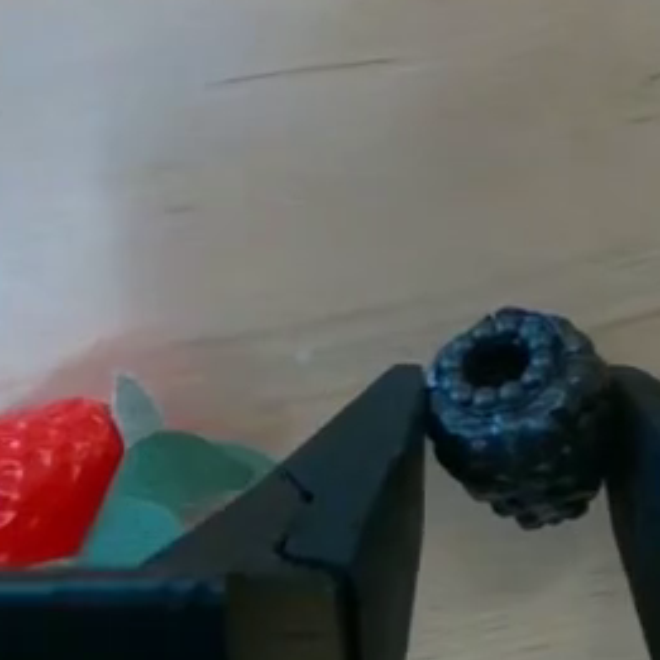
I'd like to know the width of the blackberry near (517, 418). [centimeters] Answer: 2.2 cm
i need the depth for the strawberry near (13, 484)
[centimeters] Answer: 9.6 cm
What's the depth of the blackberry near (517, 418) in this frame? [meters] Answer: 0.093 m
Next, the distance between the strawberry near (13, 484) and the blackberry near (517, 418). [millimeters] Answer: 60 mm
